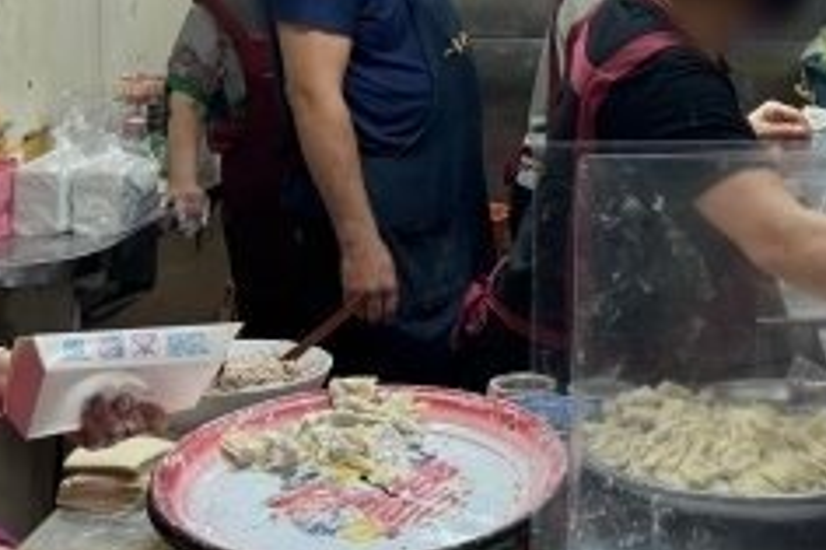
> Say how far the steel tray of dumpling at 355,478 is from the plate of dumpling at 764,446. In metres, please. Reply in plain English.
The estimated distance from the plate of dumpling at 764,446 to the steel tray of dumpling at 355,478 is 0.47 m.
